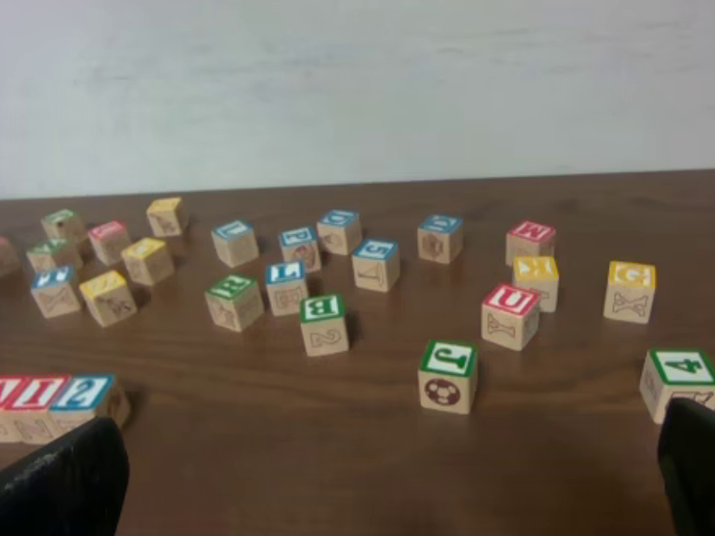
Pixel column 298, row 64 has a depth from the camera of 572 mm.
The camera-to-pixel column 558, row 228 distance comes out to 487 mm.
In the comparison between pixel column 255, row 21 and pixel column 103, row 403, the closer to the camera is pixel column 103, row 403.
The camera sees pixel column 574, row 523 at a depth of 247 mm.
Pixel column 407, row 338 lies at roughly 380 mm from the camera.
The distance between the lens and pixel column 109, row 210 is 652 mm.
